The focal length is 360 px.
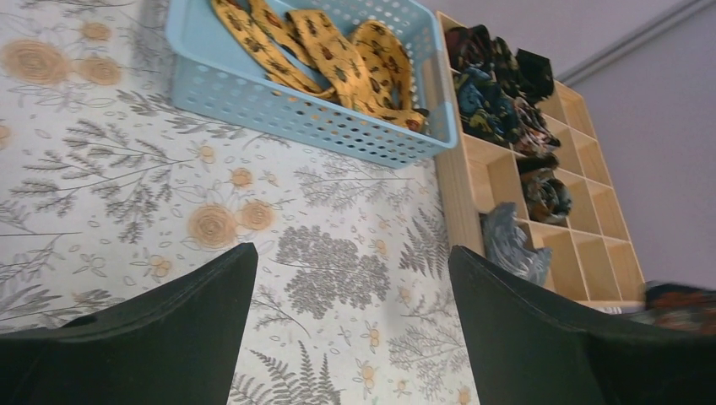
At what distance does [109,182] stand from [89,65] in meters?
0.105

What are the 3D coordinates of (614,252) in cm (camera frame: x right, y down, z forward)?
(48.7, 8.8, 68.7)

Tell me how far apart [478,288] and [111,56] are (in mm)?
355

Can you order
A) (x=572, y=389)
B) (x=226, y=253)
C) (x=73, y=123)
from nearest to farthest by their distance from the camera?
(x=572, y=389) < (x=226, y=253) < (x=73, y=123)

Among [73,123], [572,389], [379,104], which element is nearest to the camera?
[572,389]

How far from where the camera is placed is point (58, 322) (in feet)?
0.776

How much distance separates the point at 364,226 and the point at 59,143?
0.275m

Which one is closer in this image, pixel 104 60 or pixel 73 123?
pixel 73 123

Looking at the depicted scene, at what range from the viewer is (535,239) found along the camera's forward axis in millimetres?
574

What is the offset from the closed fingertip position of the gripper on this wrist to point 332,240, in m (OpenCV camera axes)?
(-0.026, 0.016, 0.224)

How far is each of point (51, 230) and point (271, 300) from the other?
0.167 metres

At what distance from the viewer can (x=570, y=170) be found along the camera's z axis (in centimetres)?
67.2

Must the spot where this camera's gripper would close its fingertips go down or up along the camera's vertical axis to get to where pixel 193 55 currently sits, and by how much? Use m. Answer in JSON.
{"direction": "up", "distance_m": 0.129}

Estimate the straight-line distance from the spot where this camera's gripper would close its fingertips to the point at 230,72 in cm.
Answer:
20.1

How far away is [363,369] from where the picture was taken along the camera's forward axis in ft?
1.135

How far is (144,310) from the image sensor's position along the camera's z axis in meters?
0.080

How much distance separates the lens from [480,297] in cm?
11.2

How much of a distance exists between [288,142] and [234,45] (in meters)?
0.117

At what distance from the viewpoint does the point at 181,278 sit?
103mm

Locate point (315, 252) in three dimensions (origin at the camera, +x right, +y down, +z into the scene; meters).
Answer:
(-0.044, 0.045, 0.358)

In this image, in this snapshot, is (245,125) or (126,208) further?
(245,125)

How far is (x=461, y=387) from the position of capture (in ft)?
1.326

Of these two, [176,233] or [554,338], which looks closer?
[554,338]

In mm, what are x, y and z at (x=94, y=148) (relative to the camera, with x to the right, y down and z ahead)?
(-208, -45, 280)

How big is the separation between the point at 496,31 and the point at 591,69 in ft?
0.935

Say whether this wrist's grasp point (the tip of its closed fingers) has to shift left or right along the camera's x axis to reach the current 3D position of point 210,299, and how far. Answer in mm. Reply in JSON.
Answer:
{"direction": "left", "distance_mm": 40}

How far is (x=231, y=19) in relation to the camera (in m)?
0.382
